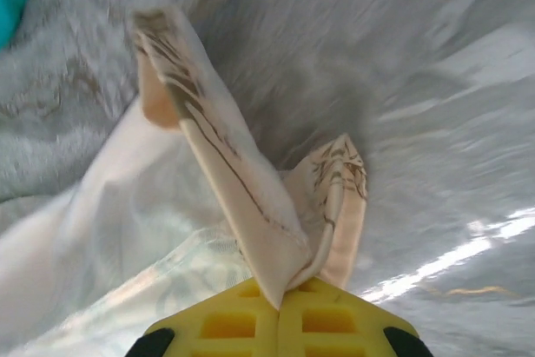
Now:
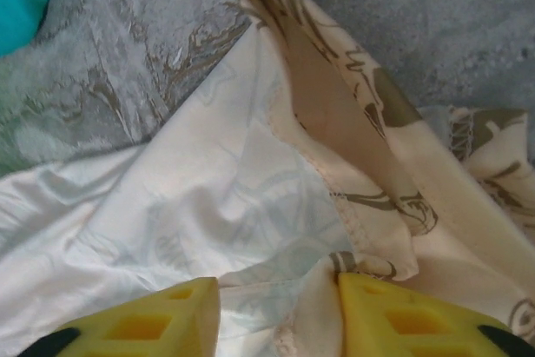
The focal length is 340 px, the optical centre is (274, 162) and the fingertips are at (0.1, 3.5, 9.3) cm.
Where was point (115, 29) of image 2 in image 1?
[94, 16]
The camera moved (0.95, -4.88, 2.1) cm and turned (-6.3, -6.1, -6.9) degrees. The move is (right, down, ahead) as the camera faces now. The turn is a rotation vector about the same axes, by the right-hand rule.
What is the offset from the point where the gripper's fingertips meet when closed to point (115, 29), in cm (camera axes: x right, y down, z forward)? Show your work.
Same point in image 1: (94, 16)
Lens distortion: small
Corrected for the turn = (94, 16) rotated by (6.3, 6.1, 6.9) degrees = (150, -41)
Parallax in y = -41 - 29 = -70 px
Pixels from centre = -41 - 162 = -203 px
Depth = (focal length × move down - pixels from centre × move ahead) / parallax = (340 × (-4.88) - (-203) × 2.1) / (-70) = (-1659.2 - (-426.3)) / (-70) = -1232.9 / (-70) = 17.6 cm
Right of the camera = (x - centre x) × depth / focal length = (115 - 274) × 17.6 / 340 = -8.2 cm
Down from the camera = (y - centre y) × depth / focal length = (29 - 162) × 17.6 / 340 = -6.9 cm
From the fingertips = (right, down, depth) - fingertips = (-8.2, -6.9, 17.6) - (0.1, 3.5, 9.3) = (-8.3, -10.4, 8.3) cm
Would closing now pinch that exact spot? no
